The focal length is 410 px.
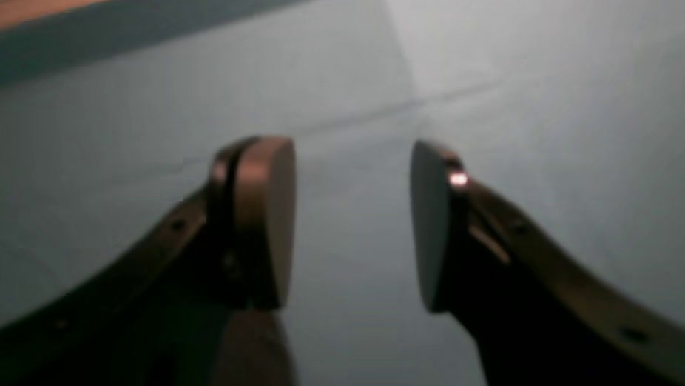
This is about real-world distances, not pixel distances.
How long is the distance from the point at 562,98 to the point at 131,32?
40.5cm

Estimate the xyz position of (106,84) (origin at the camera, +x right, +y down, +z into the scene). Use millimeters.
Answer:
(-226, -104, 389)

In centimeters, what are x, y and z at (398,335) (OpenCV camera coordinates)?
(3.5, 8.9, 25.5)

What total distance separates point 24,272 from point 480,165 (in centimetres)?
36.7

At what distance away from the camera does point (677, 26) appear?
1.032 feet

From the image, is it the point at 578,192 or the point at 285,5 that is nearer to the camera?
the point at 578,192

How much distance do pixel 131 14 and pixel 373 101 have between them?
0.28 meters

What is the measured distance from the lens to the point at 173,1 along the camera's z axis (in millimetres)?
417

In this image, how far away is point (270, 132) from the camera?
1.114 ft

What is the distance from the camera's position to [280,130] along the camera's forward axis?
1.109 ft

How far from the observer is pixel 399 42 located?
1.172 ft

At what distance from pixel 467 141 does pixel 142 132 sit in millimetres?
279

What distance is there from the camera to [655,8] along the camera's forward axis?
32.6 cm

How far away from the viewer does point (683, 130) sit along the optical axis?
0.28m

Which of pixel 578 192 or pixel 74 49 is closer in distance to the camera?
pixel 578 192

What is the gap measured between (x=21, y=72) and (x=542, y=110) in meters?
0.49

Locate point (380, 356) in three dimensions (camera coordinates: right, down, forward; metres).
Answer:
(0.024, 0.101, 0.252)

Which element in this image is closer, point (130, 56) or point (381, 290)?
point (381, 290)

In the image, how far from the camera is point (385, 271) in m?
0.27

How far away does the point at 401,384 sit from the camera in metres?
0.24

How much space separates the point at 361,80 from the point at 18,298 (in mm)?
325
